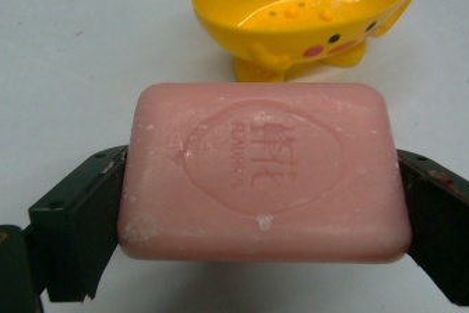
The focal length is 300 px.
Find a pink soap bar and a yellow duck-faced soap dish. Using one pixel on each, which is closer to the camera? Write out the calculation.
Pink soap bar: at (263, 182), depth: about 7.7 cm
Yellow duck-faced soap dish: at (310, 31), depth: about 13.1 cm
Compare the depths: 7.7 < 13.1
Closer: pink soap bar
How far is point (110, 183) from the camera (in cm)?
7.7
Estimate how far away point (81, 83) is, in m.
0.186
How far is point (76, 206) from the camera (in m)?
0.064
